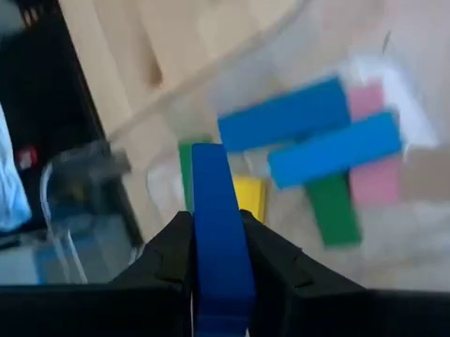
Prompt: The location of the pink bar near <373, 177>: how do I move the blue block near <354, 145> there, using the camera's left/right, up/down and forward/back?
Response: 0.7 in to the right, 0.8 in down and 0.3 in forward

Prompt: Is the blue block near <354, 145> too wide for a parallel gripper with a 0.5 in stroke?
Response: Yes

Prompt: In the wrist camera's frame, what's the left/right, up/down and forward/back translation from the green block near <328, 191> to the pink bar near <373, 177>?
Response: 0.9 in to the right, 0.4 in up and 0.5 in back

